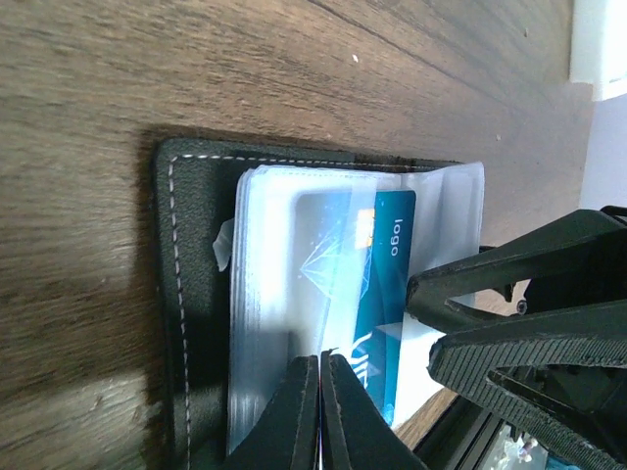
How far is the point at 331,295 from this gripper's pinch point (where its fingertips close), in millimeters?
21

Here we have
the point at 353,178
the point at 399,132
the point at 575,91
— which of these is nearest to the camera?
the point at 353,178

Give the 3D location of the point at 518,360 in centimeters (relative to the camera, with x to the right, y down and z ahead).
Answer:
(5.3, 3.3, 10.1)

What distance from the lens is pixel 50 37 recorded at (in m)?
0.055

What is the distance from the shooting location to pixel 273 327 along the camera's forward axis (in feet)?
0.284

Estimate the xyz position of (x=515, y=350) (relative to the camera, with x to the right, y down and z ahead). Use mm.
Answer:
(52, 29, 100)

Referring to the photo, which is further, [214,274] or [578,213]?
[578,213]

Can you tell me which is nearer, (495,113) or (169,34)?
(169,34)

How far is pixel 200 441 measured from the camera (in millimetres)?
81

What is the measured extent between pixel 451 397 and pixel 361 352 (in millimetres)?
143

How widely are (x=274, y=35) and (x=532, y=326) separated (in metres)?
0.098

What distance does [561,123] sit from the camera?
0.384 metres

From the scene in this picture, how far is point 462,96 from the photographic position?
6.92 inches

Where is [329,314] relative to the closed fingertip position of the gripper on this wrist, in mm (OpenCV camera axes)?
(3, -15, 5)

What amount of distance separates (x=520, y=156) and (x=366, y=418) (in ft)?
0.880

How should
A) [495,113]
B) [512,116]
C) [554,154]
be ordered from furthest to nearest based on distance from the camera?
1. [554,154]
2. [512,116]
3. [495,113]

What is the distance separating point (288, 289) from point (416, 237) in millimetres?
62

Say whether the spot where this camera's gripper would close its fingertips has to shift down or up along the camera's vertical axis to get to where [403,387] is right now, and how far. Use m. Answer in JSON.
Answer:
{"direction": "down", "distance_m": 0.021}

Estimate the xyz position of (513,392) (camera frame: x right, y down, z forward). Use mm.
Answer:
(56, 44, 109)

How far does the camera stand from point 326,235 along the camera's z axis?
0.311 ft

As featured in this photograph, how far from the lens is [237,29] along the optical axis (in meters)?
0.078

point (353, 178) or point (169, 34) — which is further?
point (353, 178)

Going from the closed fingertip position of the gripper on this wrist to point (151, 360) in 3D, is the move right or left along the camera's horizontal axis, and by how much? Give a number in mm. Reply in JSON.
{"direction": "left", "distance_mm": 33}

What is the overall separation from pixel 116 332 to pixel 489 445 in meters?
0.344

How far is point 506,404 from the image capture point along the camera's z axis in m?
0.109

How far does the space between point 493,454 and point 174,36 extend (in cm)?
38.7

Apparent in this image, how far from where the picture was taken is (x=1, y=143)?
52 mm
